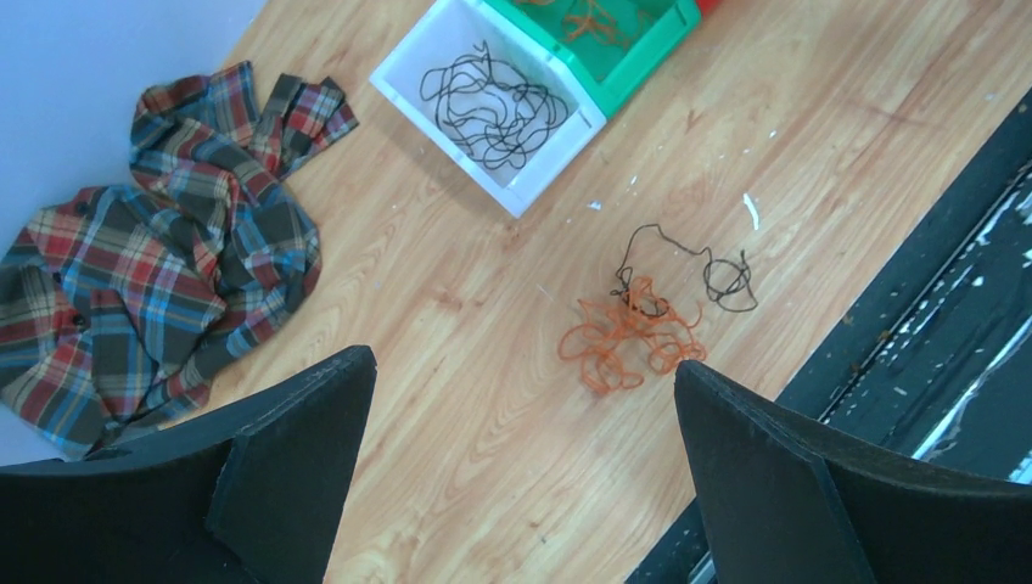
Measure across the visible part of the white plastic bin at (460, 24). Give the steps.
Physical size: about 11.9 cm
Opposite edges: (441, 148), (537, 45)
Size in the image = sqrt((537 - 441)^2 + (148 - 45)^2) = 141 px
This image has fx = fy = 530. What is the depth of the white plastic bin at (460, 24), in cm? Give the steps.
Depth = focal length * physical size / size in the image = 530 * 11.9 / 141 = 44.7 cm
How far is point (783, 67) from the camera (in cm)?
46.5
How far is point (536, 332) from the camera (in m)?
0.491
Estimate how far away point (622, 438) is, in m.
0.460
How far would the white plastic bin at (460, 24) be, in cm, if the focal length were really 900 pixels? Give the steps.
Depth = focal length * physical size / size in the image = 900 * 11.9 / 141 = 76.0 cm
